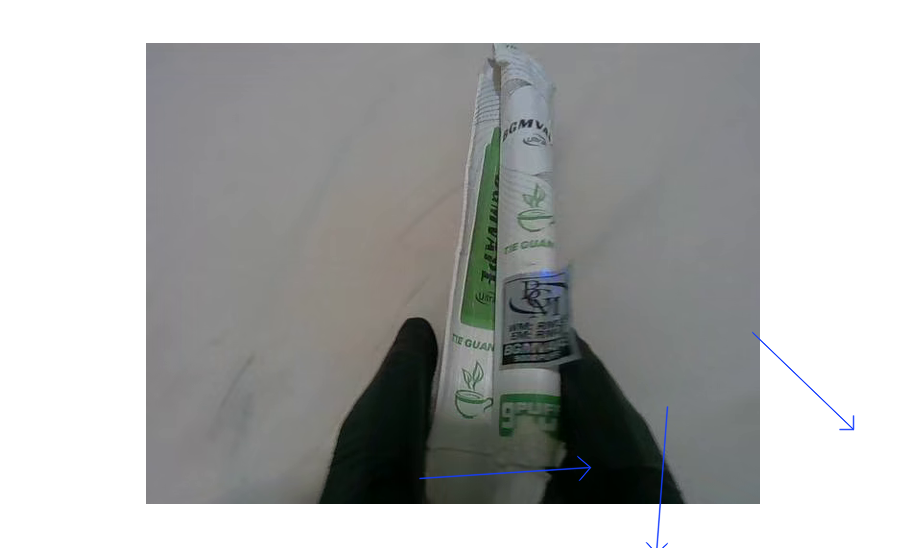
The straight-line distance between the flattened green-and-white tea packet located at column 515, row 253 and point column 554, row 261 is 8 mm.
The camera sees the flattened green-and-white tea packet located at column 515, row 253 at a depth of 81 mm.
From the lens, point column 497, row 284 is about 82 mm away.
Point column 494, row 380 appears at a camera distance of 74 mm.
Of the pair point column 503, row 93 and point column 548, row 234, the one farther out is point column 503, row 93.
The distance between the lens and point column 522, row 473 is 66 mm.
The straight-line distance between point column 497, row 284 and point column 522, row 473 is 35 mm.
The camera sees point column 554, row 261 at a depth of 79 mm.
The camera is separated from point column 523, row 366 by 70 mm.
